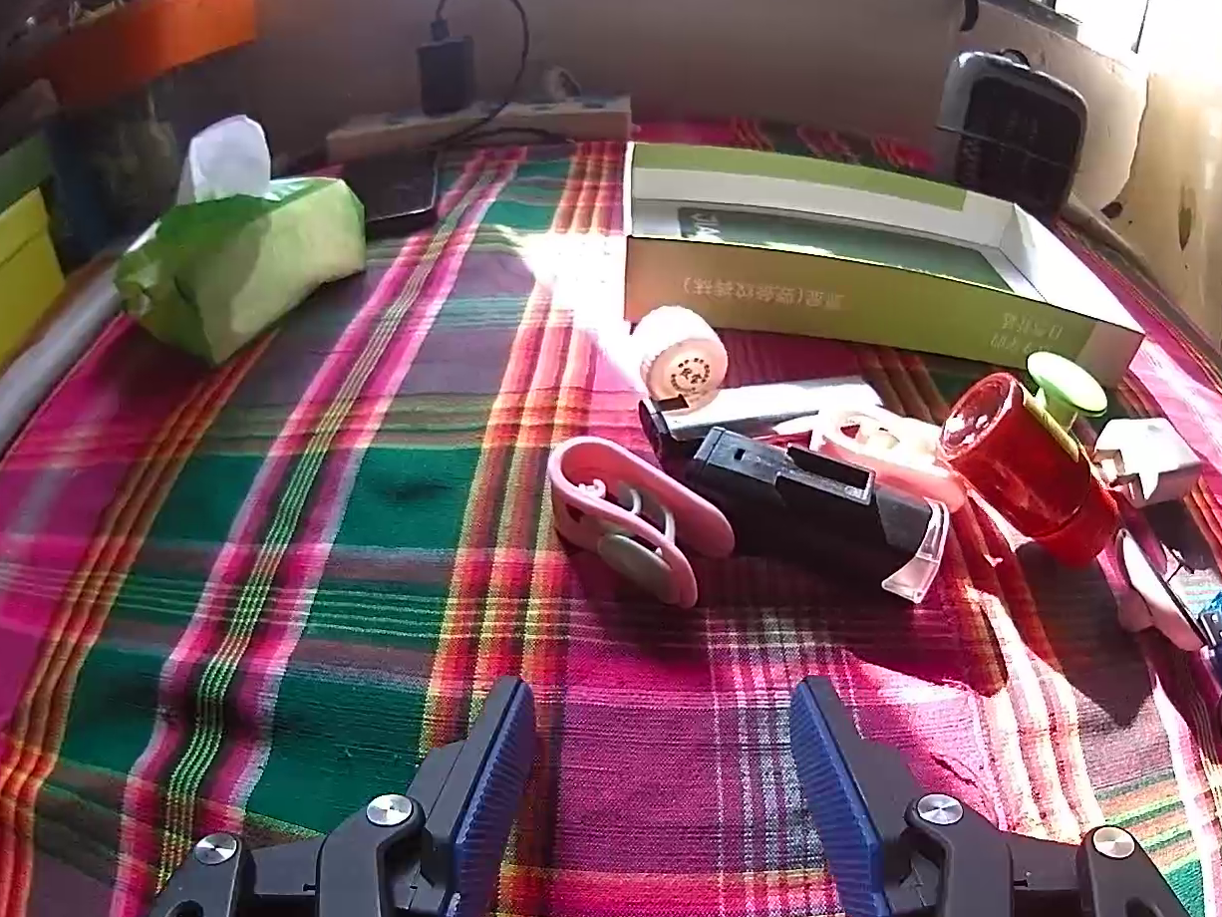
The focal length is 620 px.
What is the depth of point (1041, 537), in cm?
14.9
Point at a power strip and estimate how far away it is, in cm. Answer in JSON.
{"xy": [482, 125], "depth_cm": 38.5}
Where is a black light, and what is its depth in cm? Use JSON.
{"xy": [806, 503], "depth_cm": 14.2}
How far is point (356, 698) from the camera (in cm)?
12.2
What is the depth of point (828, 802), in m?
0.090
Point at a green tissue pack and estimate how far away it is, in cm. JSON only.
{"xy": [248, 259], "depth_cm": 18.9}
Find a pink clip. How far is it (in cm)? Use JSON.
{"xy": [627, 518], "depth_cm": 13.8}
